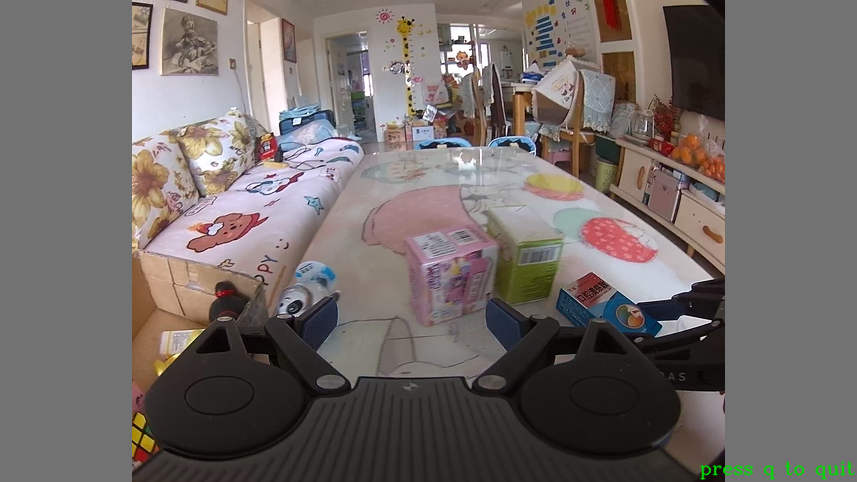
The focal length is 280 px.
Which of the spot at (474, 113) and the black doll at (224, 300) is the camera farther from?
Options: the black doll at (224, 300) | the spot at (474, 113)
the spot at (474, 113)
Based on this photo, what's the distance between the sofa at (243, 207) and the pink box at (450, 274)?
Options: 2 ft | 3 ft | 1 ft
3 ft
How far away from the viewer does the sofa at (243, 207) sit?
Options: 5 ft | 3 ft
3 ft
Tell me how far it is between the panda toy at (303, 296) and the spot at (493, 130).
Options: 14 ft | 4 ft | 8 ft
8 ft
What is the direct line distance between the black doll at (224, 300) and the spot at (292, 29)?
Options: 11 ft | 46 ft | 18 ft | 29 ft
11 ft
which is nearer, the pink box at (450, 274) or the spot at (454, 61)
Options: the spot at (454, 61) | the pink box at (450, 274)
the pink box at (450, 274)
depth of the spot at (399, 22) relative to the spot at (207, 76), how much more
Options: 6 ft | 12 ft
6 ft
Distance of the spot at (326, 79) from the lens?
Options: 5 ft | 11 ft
11 ft
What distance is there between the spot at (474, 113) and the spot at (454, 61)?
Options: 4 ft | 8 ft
8 ft
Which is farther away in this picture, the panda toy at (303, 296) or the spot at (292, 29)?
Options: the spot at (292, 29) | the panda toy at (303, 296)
the spot at (292, 29)
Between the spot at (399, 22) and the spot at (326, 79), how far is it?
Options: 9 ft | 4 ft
4 ft
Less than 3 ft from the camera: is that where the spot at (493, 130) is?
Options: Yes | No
No
